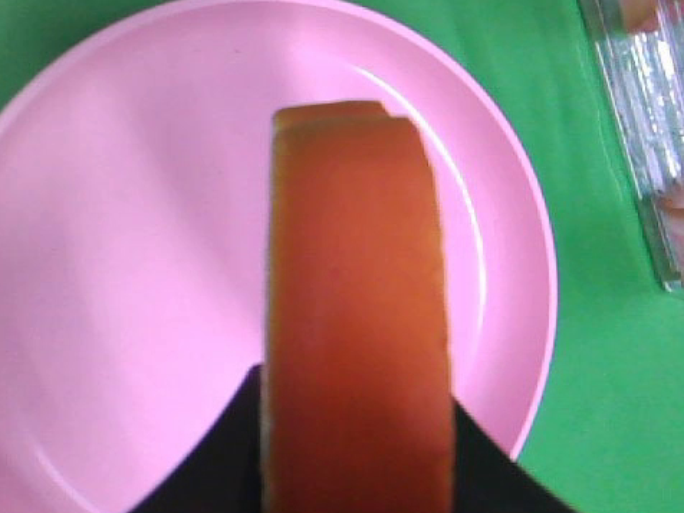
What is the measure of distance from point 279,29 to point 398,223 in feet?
0.59

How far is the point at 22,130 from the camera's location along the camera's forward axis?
0.20 m

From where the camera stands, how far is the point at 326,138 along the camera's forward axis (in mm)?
78

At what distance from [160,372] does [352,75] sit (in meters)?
0.12

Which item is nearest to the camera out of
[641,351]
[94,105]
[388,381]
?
[388,381]

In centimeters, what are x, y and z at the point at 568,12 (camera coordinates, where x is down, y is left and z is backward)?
(-10.6, -9.8, -30.6)

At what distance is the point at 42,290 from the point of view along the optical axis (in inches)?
8.61

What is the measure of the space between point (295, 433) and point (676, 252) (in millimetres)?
289

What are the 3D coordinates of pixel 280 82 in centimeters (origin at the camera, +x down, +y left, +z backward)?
(-6.1, 2.1, -24.5)

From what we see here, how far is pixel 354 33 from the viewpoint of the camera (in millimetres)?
241

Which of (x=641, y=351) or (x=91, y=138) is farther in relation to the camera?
(x=641, y=351)

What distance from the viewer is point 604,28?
31.1 centimetres

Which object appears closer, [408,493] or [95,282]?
[408,493]

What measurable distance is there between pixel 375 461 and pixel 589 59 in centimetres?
28.3

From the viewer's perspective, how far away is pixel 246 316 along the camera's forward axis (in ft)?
0.82

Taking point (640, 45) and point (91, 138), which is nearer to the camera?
point (91, 138)

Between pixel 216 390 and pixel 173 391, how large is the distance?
1.5cm

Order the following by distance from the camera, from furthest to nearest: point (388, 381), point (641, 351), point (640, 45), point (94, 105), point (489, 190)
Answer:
point (641, 351) → point (640, 45) → point (489, 190) → point (94, 105) → point (388, 381)

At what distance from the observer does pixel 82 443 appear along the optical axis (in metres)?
0.23

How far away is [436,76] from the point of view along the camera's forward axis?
252mm

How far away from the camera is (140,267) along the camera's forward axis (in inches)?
9.15

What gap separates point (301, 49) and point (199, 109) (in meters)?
0.04

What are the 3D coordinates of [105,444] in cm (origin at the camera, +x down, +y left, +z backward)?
(6.1, 7.6, -23.2)
